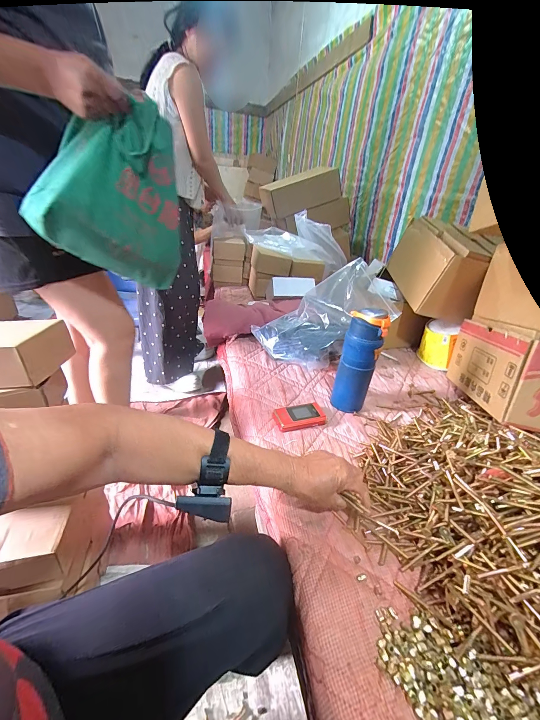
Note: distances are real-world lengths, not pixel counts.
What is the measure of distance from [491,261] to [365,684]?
801 millimetres

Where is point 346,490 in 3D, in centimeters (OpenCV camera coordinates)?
(10.8, 18.3, 41.1)

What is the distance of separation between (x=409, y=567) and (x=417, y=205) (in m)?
1.450

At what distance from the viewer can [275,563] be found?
38.1 cm

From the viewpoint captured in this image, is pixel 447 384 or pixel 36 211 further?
pixel 447 384

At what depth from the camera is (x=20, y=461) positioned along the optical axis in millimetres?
230

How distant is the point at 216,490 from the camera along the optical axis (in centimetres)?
37.3

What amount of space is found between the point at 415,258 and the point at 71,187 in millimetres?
850

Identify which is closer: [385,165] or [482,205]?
[482,205]

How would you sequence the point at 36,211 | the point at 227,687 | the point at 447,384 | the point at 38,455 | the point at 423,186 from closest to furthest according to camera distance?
the point at 38,455, the point at 36,211, the point at 227,687, the point at 447,384, the point at 423,186

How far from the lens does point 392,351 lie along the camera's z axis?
3.016 ft

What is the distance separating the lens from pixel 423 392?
738 mm

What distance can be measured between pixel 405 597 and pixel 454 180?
4.524 feet

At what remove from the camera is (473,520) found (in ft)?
1.297

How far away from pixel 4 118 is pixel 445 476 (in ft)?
3.337

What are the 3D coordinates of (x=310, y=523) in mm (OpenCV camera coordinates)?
(59, 237, 424)

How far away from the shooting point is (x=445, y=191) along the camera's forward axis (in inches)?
46.43

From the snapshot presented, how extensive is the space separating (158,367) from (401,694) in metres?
1.207

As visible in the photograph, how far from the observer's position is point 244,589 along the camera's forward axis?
0.339m

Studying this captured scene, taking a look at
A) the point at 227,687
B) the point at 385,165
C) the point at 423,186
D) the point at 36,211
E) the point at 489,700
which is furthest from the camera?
the point at 385,165

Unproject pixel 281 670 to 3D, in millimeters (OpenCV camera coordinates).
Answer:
(25, 662, 624)

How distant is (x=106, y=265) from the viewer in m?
0.649

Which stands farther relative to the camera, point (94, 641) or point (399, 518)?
point (399, 518)
